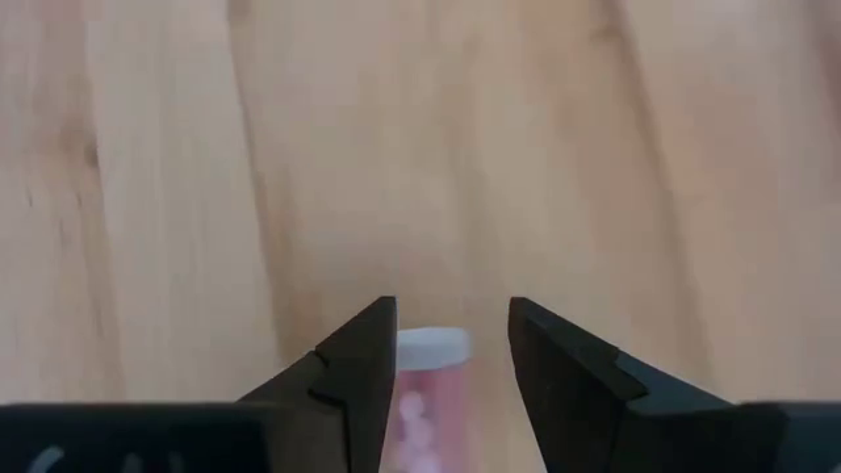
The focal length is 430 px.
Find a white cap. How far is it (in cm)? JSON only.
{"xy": [434, 347], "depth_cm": 12.9}
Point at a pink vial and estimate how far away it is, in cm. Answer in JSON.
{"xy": [427, 419], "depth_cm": 13.2}
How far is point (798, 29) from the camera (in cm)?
15.8
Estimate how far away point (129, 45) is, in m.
0.138
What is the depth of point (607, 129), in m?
0.148
